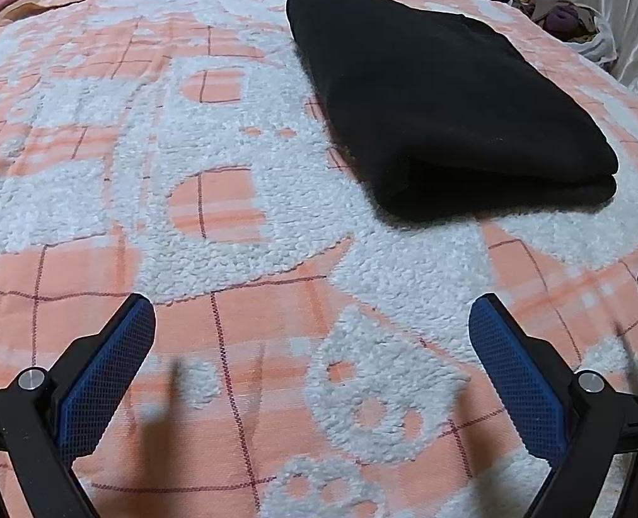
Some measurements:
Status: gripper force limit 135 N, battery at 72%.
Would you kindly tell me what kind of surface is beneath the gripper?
It is a soft, textured fabric cover, like a bedspread or blanket.
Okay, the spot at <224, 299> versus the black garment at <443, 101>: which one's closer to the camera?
spot at <224, 299>
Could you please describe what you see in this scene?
A folded black cloth item lies on an orange-and-white plaid cover with fluffy white patterns. Two black gripper fingers with blue textured pads reach in from the left and right edges. Some dark fabric and whitish material are partly visible in the top right corner.
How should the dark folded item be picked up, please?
Grip the folded edge gently, keeping it folded.
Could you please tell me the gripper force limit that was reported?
135 N
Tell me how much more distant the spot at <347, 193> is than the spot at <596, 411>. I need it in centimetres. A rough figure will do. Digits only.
14
